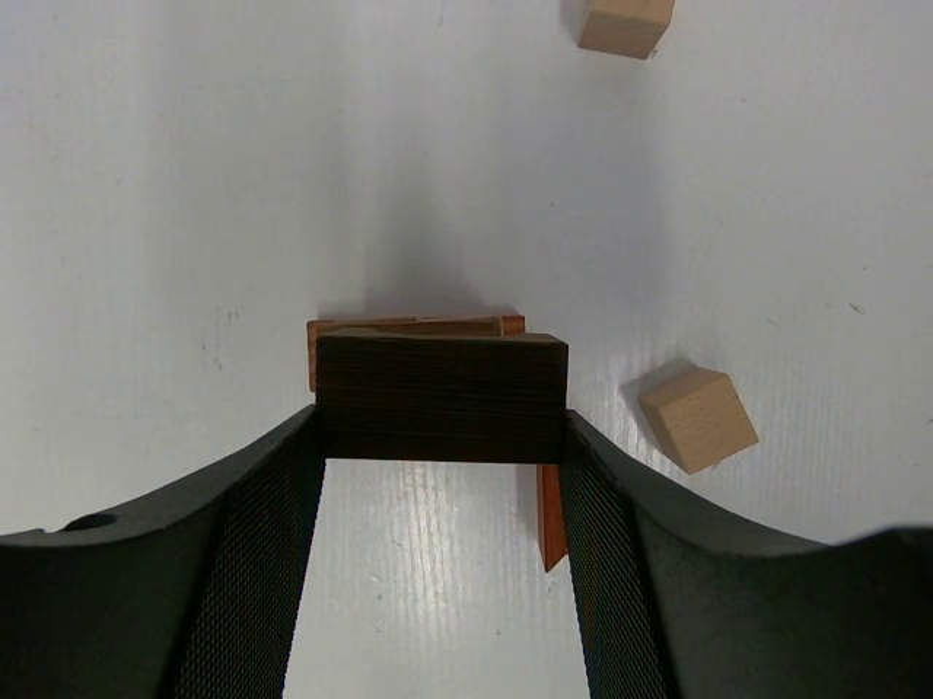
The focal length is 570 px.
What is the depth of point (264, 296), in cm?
24.7
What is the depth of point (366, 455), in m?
0.133
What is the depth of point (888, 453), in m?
0.243
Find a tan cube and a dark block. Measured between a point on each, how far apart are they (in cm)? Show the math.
Tan cube: at (697, 415), depth ≈ 21.5 cm
Dark block: at (400, 396), depth ≈ 13.2 cm
Offset across the image ≈ 10.4 cm
Depth offset = 21.5 - 13.2 = 8.3 cm
Straight-line distance = sqrt(offset across the image^2 + depth offset^2) = sqrt(10.4^2 + 8.3^2) = 13.3 cm
